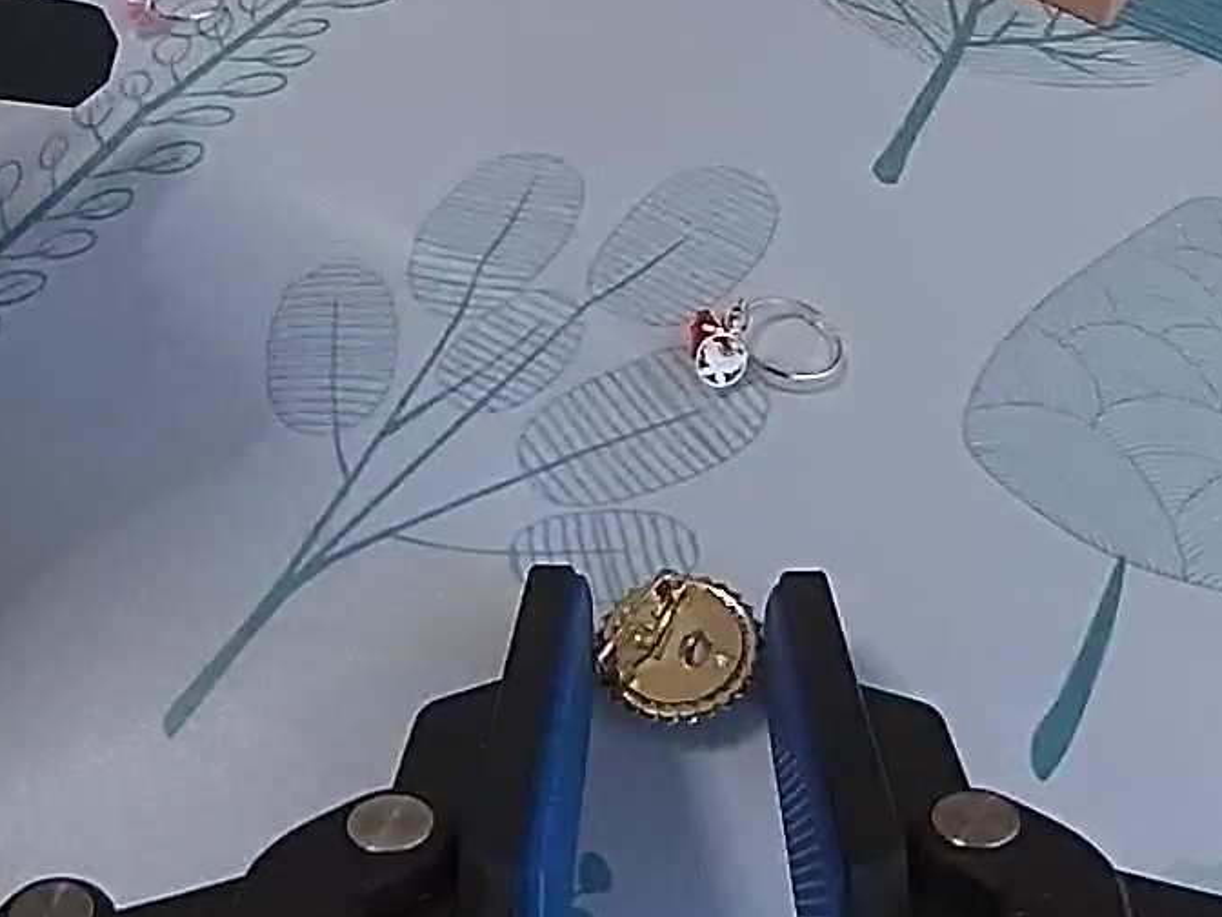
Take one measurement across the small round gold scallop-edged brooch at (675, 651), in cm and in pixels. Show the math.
Real size: about 1.7 cm
Endpoints: (663, 721), (690, 576)
Apparent size = sqrt((690 - 663)^2 + (721 - 576)^2) = 147 px
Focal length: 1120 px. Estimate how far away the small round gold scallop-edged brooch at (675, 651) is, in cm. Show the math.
Distance = focal length * real size / apparent size = 1120 * 1.7 / 147 = 13.0 cm
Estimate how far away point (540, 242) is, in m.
0.176
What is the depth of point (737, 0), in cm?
22.7
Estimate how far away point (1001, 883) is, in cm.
7.0
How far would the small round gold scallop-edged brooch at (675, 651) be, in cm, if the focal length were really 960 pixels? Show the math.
Distance = focal length * real size / apparent size = 960 * 1.7 / 147 = 11.1 cm
